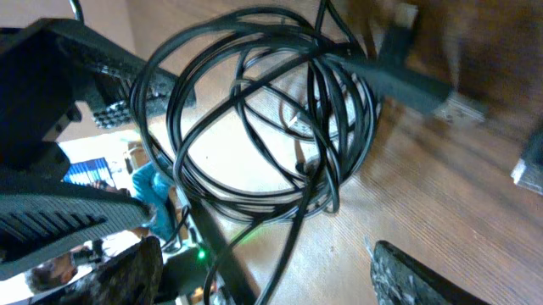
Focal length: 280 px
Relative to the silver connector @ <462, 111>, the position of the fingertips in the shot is lower.
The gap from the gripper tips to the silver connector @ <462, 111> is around 3.5 inches.
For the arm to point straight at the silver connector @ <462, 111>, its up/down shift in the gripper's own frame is 1.7 inches up.
